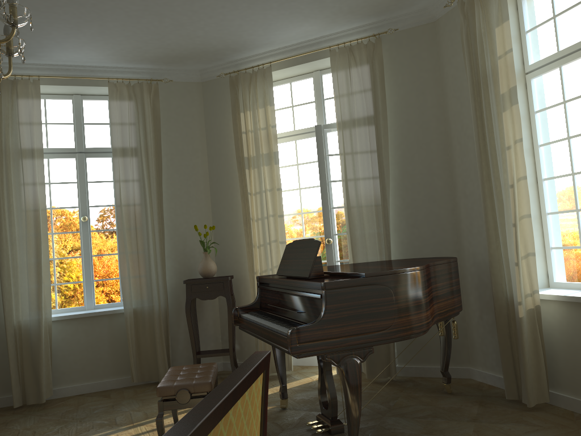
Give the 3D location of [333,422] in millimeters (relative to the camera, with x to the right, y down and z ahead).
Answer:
(318, 1499, 3686)

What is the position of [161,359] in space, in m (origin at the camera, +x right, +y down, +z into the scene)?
(-1.42, 1.56, 5.55)

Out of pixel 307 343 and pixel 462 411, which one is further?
pixel 462 411

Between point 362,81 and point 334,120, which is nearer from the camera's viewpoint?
point 362,81

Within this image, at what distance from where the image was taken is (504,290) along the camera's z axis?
4095mm

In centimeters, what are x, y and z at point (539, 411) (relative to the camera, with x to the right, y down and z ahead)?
(186, 145, 377)

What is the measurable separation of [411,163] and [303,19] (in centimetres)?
178

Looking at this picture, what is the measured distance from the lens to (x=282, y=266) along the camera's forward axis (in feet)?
13.2

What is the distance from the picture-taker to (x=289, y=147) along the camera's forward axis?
19.7 feet

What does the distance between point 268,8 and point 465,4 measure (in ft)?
5.70

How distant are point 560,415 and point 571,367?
0.36 metres

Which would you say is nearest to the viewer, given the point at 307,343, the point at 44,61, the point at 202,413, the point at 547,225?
the point at 202,413

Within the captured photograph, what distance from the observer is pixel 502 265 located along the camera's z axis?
4123 mm

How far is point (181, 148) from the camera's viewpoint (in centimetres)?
603

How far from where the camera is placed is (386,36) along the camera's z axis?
5.20 m

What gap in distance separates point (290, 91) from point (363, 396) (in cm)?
352

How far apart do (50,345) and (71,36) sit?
3.13 meters

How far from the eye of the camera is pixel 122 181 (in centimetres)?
567

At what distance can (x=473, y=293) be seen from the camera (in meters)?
4.70

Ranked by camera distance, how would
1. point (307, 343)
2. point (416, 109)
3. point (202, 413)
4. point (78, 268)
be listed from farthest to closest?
point (78, 268), point (416, 109), point (307, 343), point (202, 413)

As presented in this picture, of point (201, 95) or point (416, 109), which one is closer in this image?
point (416, 109)

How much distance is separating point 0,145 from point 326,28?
359 centimetres

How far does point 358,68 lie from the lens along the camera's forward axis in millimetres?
5140
